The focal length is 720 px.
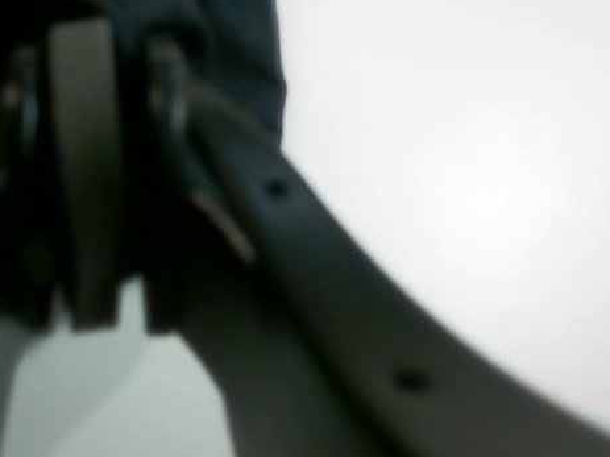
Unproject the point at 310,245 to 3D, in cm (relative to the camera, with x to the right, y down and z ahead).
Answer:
(0.0, 0.2, 7.5)

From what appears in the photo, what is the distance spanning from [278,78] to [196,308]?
0.117 meters

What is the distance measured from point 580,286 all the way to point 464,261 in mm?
30

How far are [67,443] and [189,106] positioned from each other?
107 millimetres

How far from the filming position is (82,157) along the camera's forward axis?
3.95 inches

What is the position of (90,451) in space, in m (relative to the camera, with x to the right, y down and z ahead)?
(-0.051, 0.053, 0.171)

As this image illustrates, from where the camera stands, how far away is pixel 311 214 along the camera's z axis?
0.263 ft

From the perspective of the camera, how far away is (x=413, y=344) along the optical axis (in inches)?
2.60

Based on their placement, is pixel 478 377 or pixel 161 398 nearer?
pixel 478 377

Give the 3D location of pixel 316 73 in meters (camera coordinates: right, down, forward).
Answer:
(0.003, -0.045, 0.212)

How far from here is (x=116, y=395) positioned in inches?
6.89

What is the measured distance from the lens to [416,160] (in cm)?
21.2

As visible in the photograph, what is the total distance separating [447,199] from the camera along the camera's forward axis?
0.211 m

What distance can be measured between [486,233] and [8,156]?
0.498ft

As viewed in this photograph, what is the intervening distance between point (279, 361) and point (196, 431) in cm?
11.5

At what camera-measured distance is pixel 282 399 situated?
0.238 ft

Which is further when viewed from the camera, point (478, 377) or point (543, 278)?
point (543, 278)

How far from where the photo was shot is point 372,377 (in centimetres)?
6.1

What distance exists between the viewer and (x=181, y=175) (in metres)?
0.087

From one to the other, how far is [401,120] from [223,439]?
0.099m
